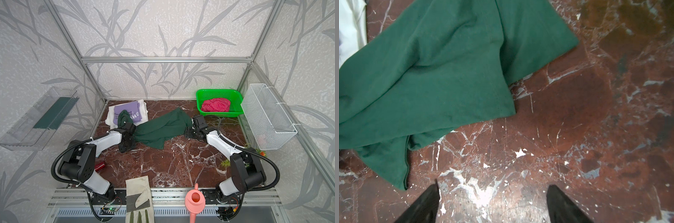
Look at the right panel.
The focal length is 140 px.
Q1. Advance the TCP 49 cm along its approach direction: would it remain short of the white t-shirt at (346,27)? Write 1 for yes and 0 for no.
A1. 0

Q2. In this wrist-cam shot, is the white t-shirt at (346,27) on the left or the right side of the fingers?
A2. Left, that's it.

